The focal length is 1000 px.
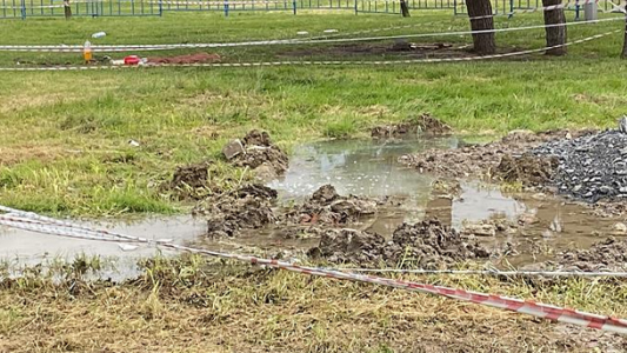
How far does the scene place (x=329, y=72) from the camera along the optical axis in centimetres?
1603

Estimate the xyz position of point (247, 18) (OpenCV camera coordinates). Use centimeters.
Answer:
(-202, -484, 3068)

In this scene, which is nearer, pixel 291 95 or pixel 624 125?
pixel 624 125

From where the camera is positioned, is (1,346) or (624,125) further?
(624,125)

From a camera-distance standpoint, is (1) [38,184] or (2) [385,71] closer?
(1) [38,184]

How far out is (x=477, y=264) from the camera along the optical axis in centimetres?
690

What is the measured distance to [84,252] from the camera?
24.4ft

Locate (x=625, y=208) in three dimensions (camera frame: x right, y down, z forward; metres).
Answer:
(2.59, 0.27, 8.33)

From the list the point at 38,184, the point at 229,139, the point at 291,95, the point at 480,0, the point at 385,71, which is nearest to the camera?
the point at 38,184

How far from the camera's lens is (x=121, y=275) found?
22.7 ft

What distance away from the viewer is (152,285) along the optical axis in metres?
6.59

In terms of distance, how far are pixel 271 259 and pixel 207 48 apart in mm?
13981

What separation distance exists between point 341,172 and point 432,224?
2.84 m

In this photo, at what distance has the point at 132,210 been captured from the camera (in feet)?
28.6

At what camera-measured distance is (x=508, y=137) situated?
11.2 meters

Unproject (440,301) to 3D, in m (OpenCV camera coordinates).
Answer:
(0.76, 0.75, 6.04)

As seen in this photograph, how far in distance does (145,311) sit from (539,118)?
291 inches

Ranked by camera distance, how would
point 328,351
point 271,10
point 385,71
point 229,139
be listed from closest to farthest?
point 328,351, point 229,139, point 385,71, point 271,10

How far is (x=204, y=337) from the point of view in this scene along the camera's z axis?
564 cm

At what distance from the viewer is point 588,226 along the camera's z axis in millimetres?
7965

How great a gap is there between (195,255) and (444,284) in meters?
1.85

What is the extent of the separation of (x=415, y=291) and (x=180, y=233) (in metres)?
2.98

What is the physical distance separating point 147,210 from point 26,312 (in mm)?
2714
